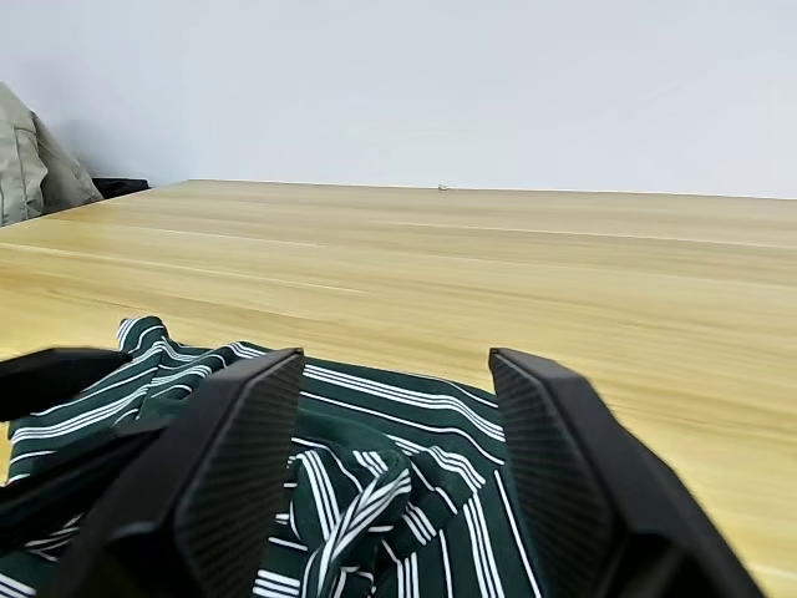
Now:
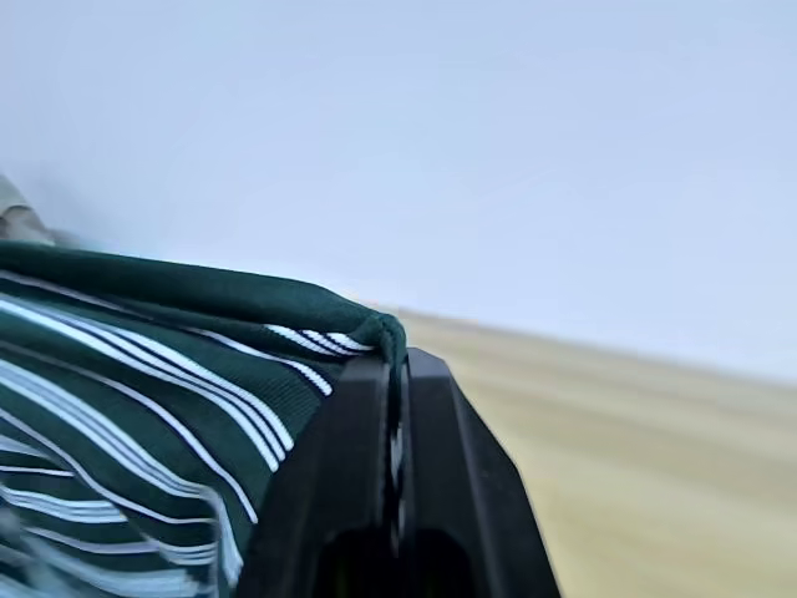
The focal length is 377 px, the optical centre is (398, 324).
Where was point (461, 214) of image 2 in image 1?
[509, 34]
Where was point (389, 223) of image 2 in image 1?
[426, 66]
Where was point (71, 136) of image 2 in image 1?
[78, 46]
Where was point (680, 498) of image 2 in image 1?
[777, 275]
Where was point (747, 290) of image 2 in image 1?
out of view
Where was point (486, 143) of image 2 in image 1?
out of view
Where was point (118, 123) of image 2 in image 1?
[121, 18]
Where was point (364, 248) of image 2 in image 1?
[402, 104]
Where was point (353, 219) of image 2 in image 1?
[386, 71]
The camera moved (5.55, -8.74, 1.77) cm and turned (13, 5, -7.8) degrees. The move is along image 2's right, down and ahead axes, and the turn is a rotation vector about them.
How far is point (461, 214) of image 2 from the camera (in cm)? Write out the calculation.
Match in image 1: (509, 34)
Lens distortion: small
Corrected for the turn = (509, 34) rotated by (-13, -5, 7.8) degrees = (490, 168)
Parallax in y = 168 - 214 = -46 px
Pixels from centre = 168 - 324 = -156 px
Depth = (focal length * move down - pixels from centre * move ahead) / parallax = (377 * (-8.74) - (-156) * 1.77) / (-46) = (-3294.98 - (-276.12)) / (-46) = -3018.86 / (-46) = 65.6 cm
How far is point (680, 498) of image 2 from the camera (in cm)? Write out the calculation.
Match in image 1: (777, 275)
Lens distortion: small
Corrected for the turn = (777, 275) rotated by (-13, -5, 7.8) degrees = (717, 408)
Parallax in y = 408 - 498 = -90 px
Pixels from centre = 408 - 324 = 84 px
Depth = (focal length * move down - pixels from centre * move ahead) / parallax = (377 * (-8.74) - 84 * 1.77) / (-90) = (-3294.98 - 148.68) / (-90) = -3443.66 / (-90) = 38.3 cm
